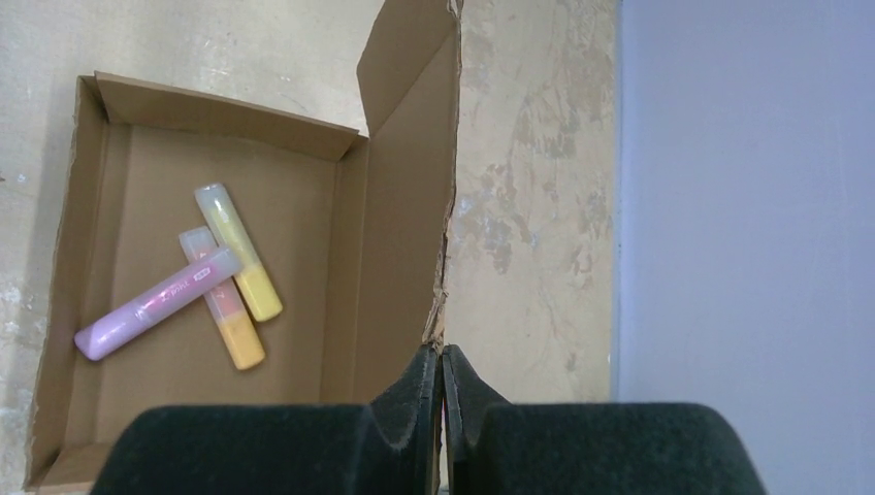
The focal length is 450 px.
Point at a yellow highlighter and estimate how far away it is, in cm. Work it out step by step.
Location: (214, 200)
Endpoints: (207, 186), (270, 318)
Size in pixels = √((270 − 207)² + (318 − 186)²) = 146 px
Real size ≈ 11.8 cm
Distance = focal length × real size ÷ size in pixels = 450 × 11.8 ÷ 146 = 36.4 cm
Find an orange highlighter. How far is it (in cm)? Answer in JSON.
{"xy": [195, 239], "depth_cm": 34.9}
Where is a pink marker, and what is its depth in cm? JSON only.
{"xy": [114, 330], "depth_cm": 31.1}
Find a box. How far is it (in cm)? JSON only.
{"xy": [342, 195], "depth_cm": 40.6}
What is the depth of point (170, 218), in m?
0.353
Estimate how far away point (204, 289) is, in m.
0.337
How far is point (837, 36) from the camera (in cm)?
45.3
